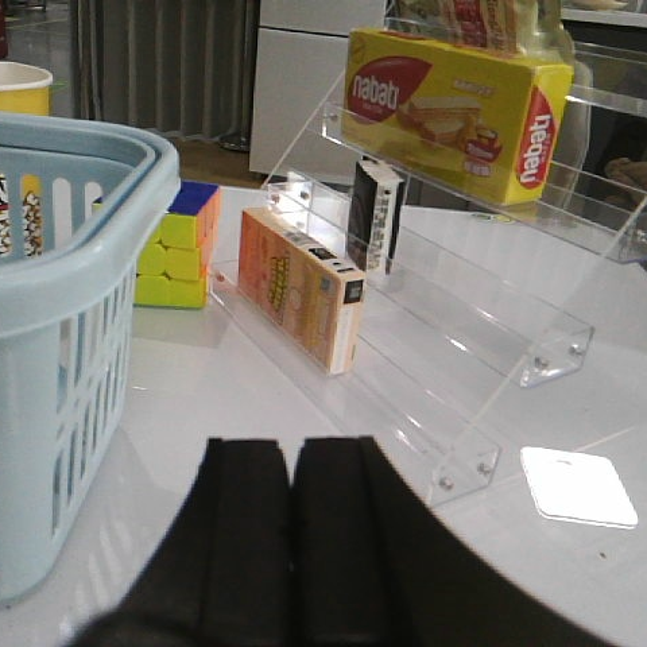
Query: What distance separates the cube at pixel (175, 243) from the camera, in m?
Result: 0.555 m
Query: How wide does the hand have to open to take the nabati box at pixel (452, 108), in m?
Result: 0.090 m
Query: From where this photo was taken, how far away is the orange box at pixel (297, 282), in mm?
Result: 519 mm
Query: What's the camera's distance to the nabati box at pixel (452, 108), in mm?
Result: 469 mm
